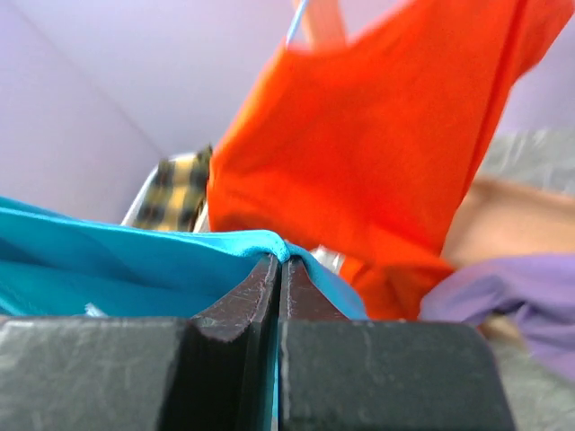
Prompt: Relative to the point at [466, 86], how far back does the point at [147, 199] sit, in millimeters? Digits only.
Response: 481

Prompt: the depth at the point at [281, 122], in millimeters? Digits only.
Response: 323

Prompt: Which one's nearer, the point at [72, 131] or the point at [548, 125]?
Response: point at [548, 125]

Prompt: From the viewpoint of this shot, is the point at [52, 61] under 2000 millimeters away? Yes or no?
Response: Yes.

